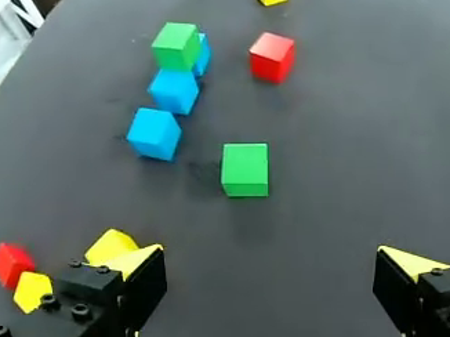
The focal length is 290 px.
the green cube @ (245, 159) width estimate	0.032 m.
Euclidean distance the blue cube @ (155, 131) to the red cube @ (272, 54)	0.118 m.
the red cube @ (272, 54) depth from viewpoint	0.244 m.
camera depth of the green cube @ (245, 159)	0.201 m.
